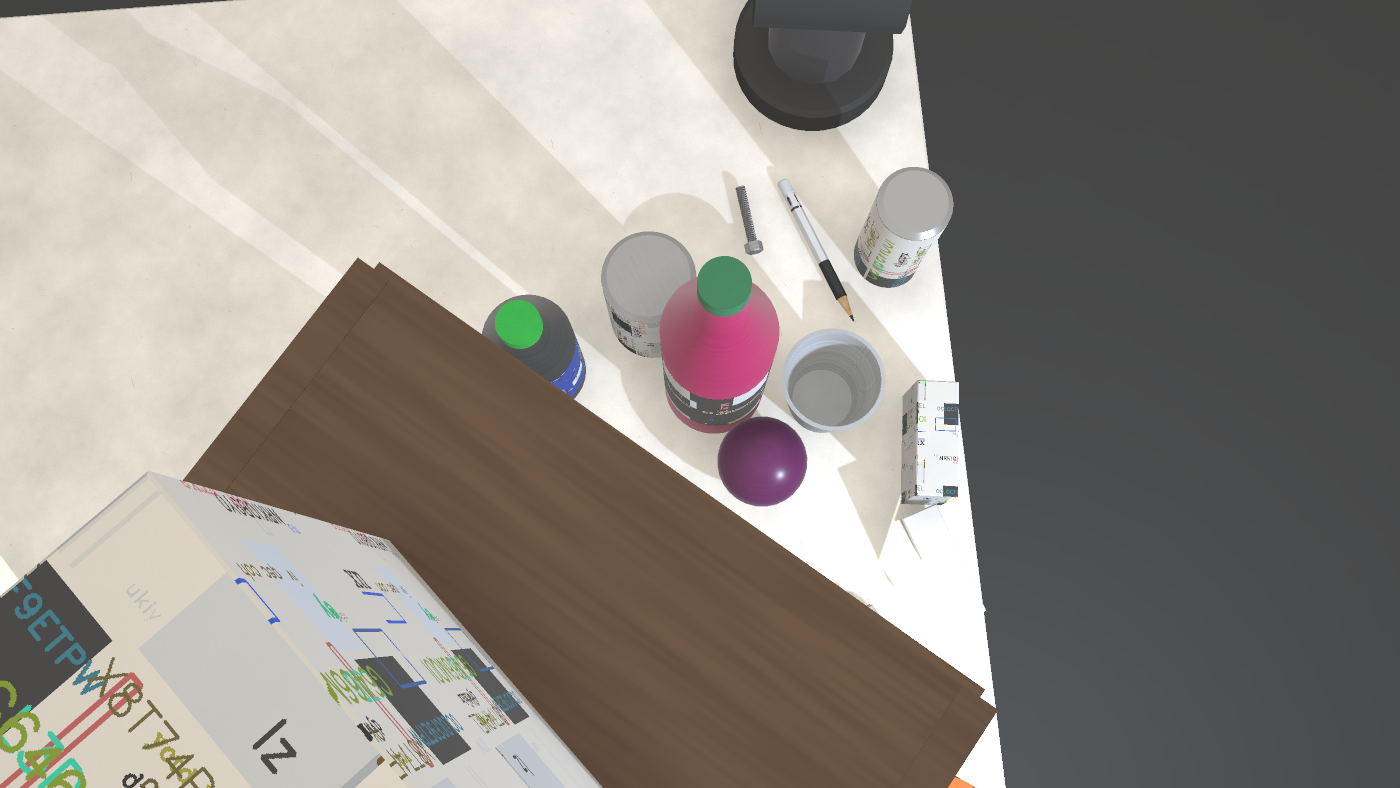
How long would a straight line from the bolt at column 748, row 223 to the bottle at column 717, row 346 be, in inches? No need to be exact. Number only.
10

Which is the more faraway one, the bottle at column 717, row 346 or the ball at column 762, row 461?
ball

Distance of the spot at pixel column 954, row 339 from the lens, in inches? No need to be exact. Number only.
71

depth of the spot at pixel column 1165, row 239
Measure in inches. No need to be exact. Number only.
72

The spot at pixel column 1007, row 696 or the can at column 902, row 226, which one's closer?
can at column 902, row 226

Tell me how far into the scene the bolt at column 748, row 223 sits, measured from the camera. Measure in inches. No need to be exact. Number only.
40

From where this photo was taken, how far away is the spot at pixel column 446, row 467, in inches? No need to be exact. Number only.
19

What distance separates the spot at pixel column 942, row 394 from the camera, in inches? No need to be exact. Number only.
36

